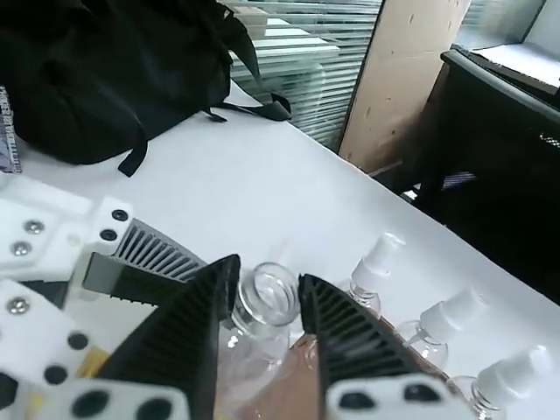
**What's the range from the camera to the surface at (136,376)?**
~8.3 centimeters

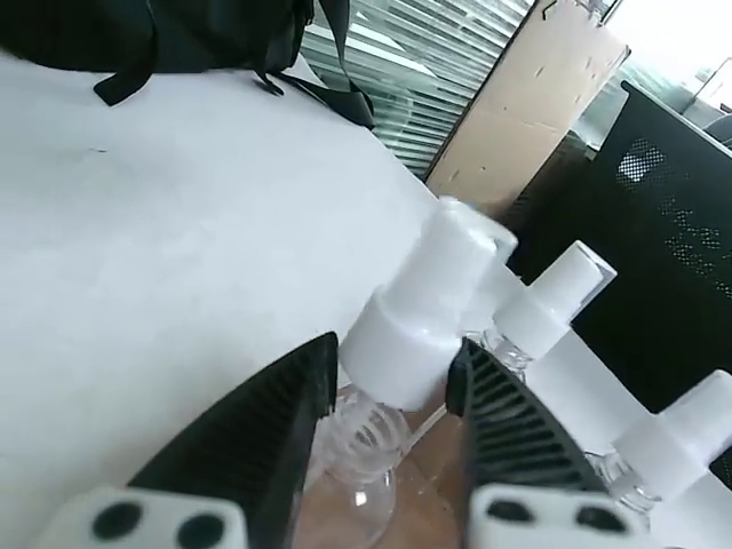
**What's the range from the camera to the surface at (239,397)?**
~10.4 centimeters

